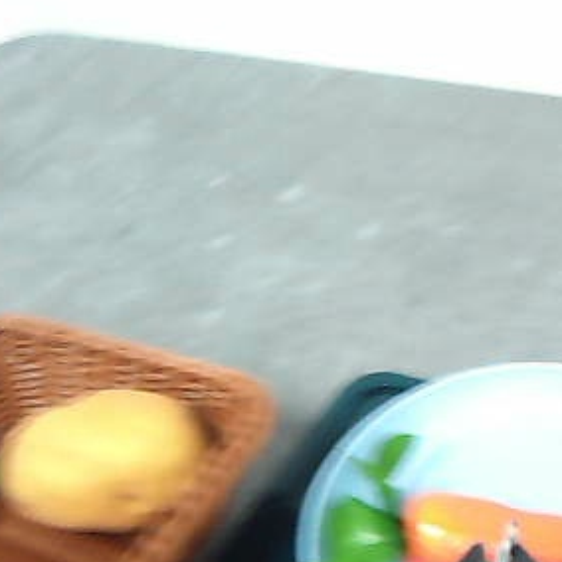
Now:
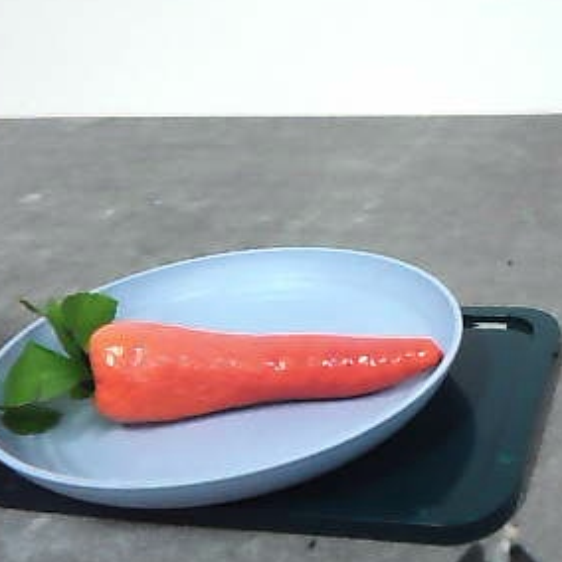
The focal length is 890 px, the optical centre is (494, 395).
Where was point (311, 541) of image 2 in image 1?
out of view
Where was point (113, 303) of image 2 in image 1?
[415, 439]
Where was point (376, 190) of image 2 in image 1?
out of view
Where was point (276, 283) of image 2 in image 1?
[554, 401]
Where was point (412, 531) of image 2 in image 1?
out of view
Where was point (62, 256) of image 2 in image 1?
[332, 293]
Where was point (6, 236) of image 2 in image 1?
[276, 253]
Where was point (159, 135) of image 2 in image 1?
[402, 107]
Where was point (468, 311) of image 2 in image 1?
out of view
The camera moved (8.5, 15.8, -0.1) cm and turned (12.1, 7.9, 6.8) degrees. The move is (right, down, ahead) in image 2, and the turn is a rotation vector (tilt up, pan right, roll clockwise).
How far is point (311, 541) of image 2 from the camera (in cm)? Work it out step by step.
Same point in image 1: out of view, so can't triangulate
Estimated depth ≈ 32.1 cm
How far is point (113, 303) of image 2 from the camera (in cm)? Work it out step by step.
Same point in image 1: (415, 439)
Lens distortion: small
Without the rotation = (415, 439) rotated by (-12.1, -7.9, -6.8) degrees = (302, 653)
Parallax in y = 653 - 303 = 350 px
Pixels from centre = 653 - 395 = 258 px
Depth = (focal length * move down - pixels from centre * move ahead) / parallax = (890 * 15.8 - 258 * (-0.1)) / 350 = (14062 - (-25.8)) / 350 = 14087.8 / 350 = 40.3 cm
